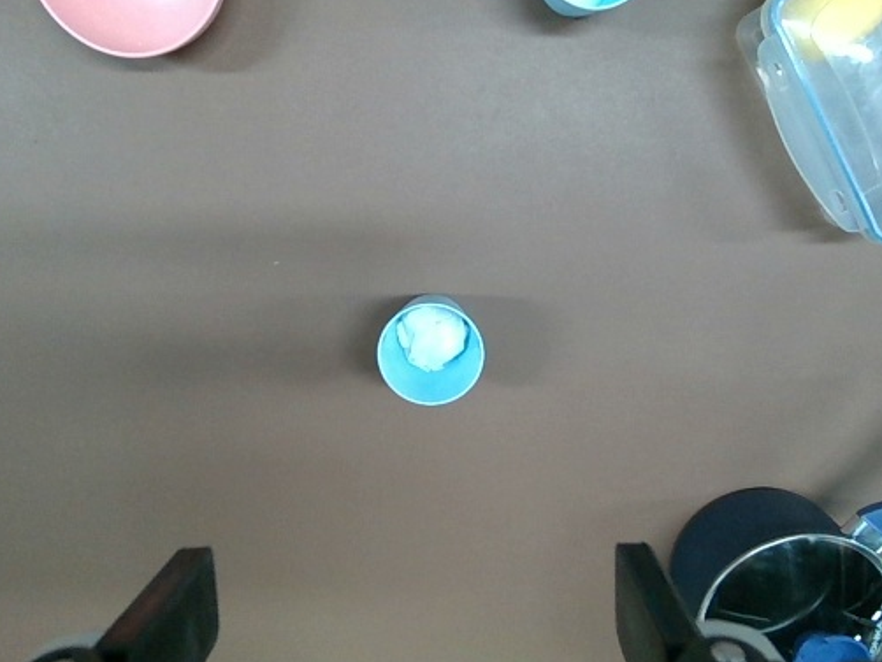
Along the gripper's pointing direction, the blue cup seen at [420, 387] lies ahead of the fingertips by 35.7 centimeters.
